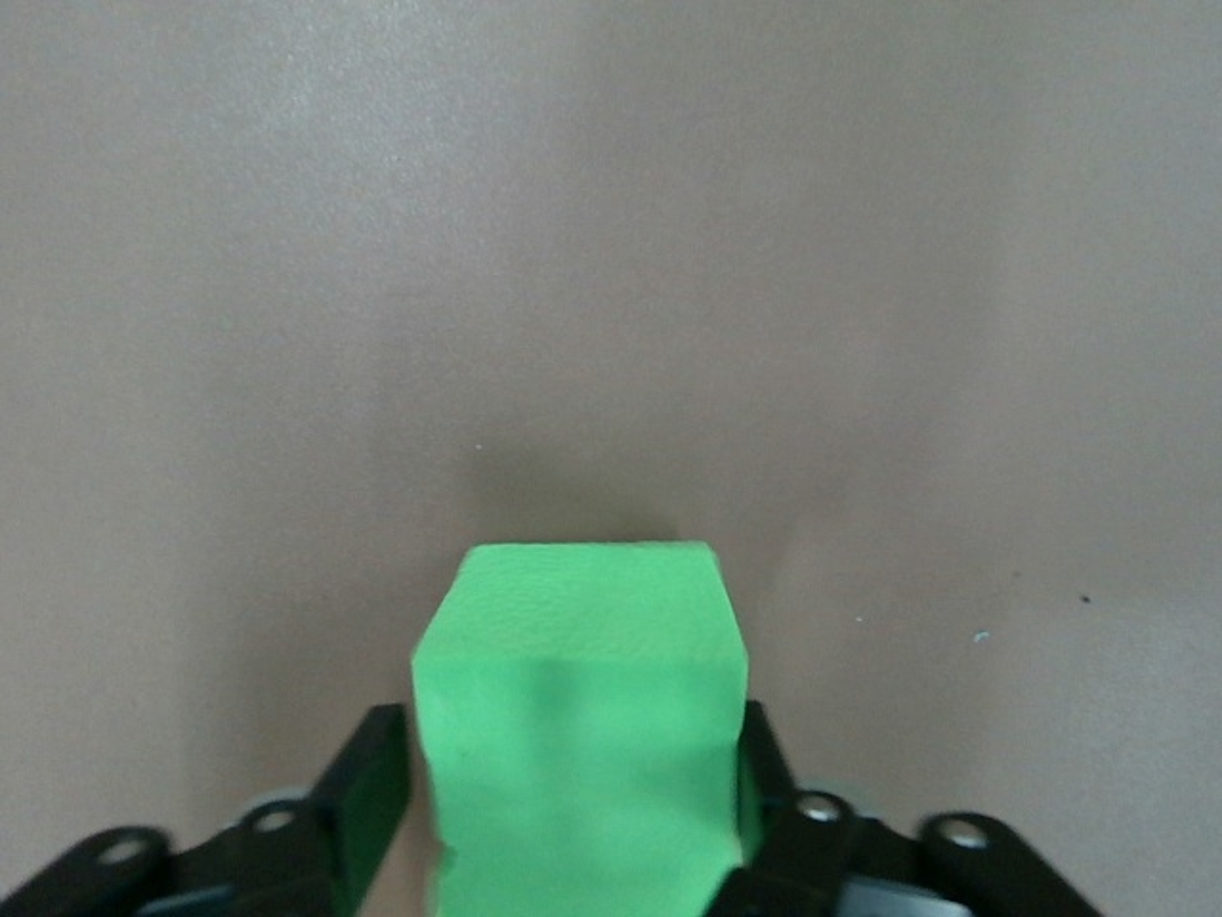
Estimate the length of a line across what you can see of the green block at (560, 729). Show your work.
True span ≈ 5.4 cm
Endpoints: (419, 729), (737, 729)
Span in pixels = 737 - 419 = 318 px
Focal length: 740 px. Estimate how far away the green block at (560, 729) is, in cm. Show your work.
Depth = focal length · true span / span in pixels = 740 · 5.4 / 318 = 12.6 cm
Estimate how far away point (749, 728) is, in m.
0.139
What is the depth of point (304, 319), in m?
0.174
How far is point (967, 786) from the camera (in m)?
0.212
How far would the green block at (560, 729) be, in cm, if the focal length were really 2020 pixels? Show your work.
Depth = focal length · true span / span in pixels = 2020 · 5.4 / 318 = 34.3 cm
